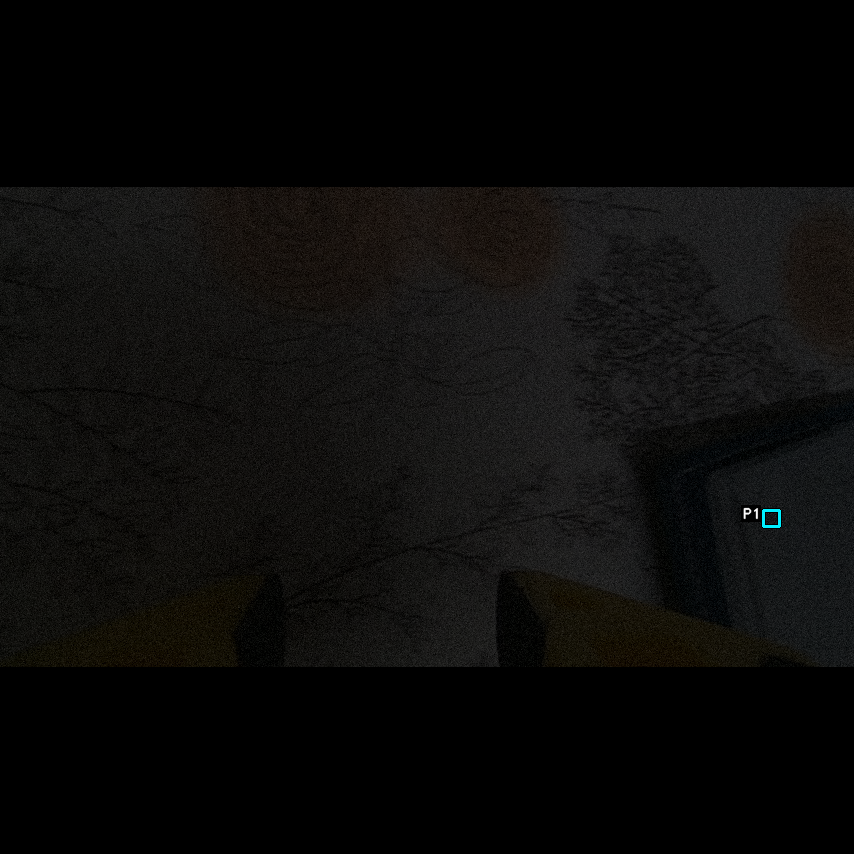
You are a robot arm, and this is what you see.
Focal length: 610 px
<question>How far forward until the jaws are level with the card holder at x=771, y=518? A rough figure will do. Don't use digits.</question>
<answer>thirty-five millimetres</answer>
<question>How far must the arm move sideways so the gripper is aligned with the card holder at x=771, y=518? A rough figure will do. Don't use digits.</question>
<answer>right: eighty-three millimetres</answer>
